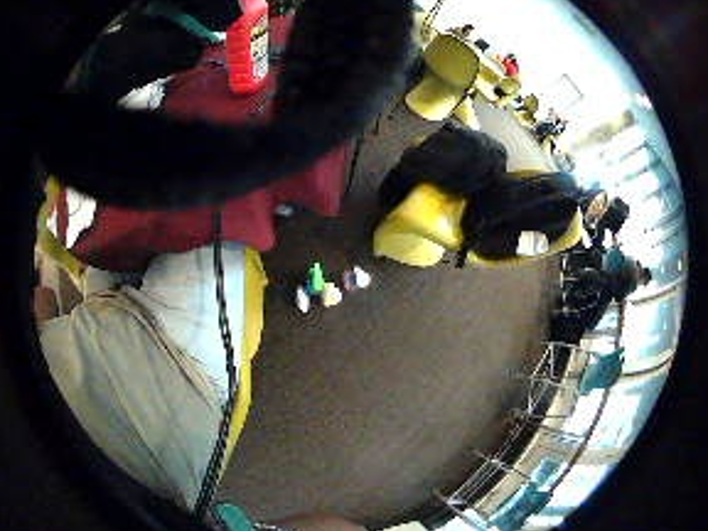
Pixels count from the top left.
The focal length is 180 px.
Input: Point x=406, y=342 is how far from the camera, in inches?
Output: From the lens, point x=406, y=342 is about 39.9 inches away.
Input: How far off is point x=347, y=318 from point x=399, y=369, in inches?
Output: The distance from point x=399, y=369 to point x=347, y=318 is 17.2 inches.
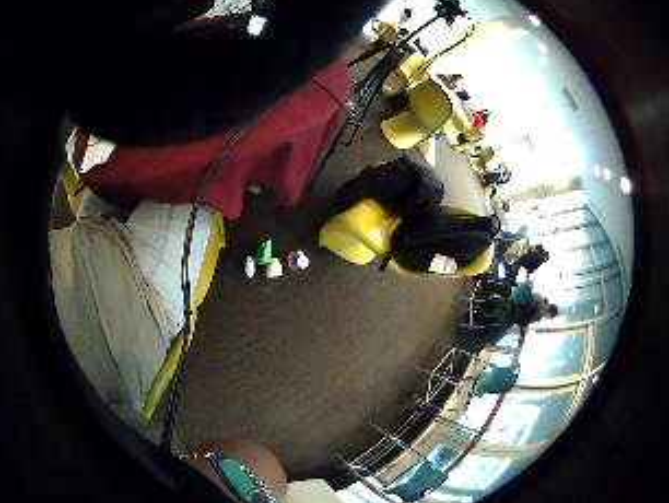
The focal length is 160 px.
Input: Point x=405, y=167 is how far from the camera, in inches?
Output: From the lens, point x=405, y=167 is about 28.2 inches away.
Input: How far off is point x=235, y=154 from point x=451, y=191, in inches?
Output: The distance from point x=451, y=191 to point x=235, y=154 is 101.7 inches.
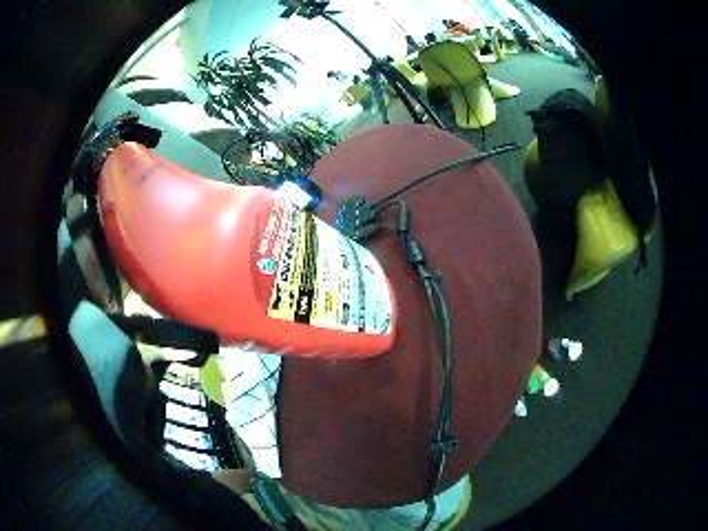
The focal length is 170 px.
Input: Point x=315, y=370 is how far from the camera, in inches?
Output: From the lens, point x=315, y=370 is about 6.7 inches away.
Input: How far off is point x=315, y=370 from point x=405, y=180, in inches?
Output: The distance from point x=405, y=180 to point x=315, y=370 is 10.3 inches.
